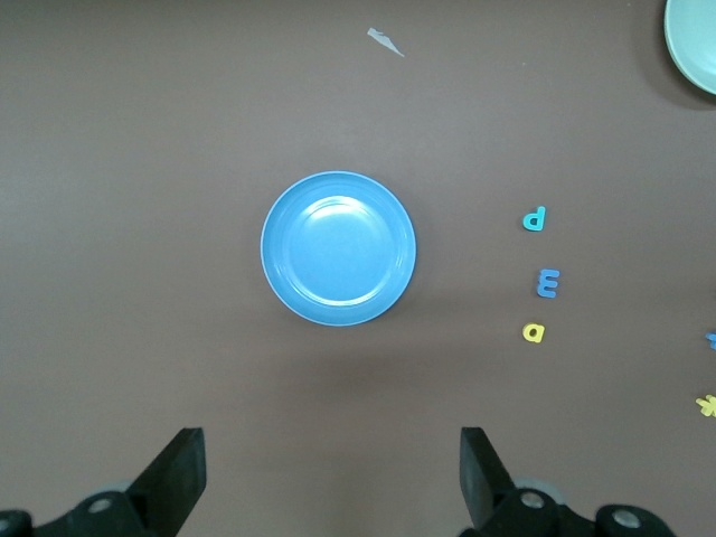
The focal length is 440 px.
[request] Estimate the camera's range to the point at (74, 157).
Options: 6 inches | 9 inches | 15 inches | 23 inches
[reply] 23 inches
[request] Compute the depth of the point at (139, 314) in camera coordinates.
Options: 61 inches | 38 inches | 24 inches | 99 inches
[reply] 24 inches
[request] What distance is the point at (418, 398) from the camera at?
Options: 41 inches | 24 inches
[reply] 24 inches
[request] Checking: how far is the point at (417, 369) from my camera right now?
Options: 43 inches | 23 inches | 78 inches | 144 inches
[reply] 23 inches
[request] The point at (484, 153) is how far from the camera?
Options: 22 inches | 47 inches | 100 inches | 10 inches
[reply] 22 inches
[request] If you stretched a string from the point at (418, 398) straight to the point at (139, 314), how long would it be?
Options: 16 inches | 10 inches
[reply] 16 inches
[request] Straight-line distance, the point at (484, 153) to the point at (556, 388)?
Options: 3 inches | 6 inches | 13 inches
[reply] 13 inches
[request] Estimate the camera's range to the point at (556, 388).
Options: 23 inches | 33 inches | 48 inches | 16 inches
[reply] 23 inches
